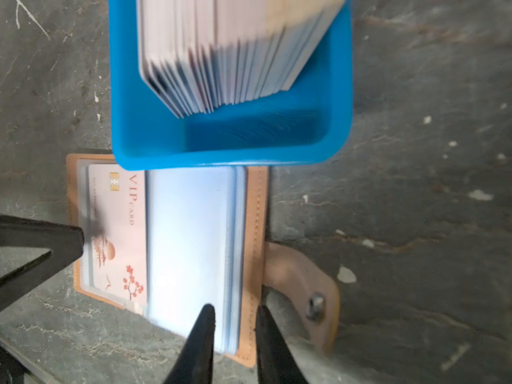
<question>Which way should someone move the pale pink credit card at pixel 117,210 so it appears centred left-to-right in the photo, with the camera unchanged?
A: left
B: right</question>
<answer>B</answer>
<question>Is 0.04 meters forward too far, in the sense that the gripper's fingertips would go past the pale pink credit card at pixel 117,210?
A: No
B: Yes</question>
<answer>A</answer>
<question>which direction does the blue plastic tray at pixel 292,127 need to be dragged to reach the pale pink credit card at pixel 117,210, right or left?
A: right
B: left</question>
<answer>B</answer>
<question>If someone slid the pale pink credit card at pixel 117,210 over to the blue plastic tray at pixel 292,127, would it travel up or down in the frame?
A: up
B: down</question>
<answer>A</answer>
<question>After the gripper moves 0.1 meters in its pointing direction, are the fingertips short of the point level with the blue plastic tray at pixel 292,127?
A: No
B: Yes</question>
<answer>A</answer>
